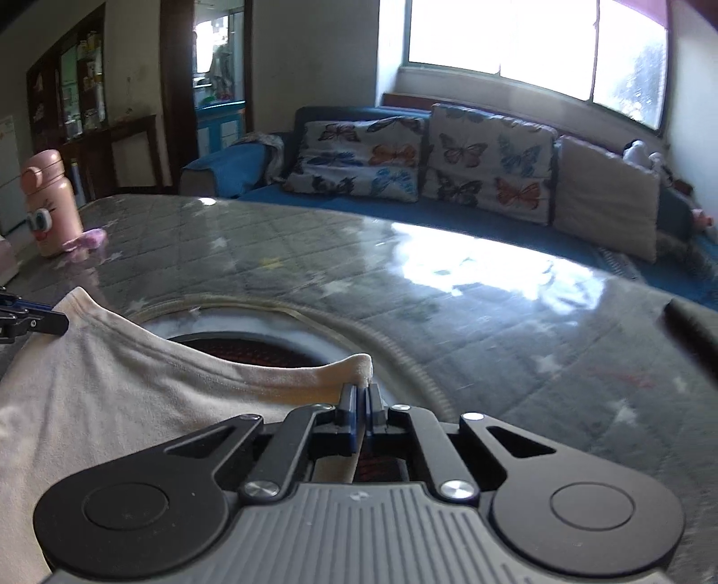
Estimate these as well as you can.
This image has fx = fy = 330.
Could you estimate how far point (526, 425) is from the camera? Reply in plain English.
I'd say 6.9 inches.
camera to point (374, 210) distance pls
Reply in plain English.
50.2 inches.
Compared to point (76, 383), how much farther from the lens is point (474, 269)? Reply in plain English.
Something like 5.4 inches.
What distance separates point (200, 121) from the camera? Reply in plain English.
The camera is 96.5 inches from point (200, 121).
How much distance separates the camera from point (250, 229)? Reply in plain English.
14.4 inches, roughly.
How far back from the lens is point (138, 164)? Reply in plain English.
Point (138, 164) sits about 85.8 inches away.
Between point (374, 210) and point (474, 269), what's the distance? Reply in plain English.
The distance is about 40.6 inches.
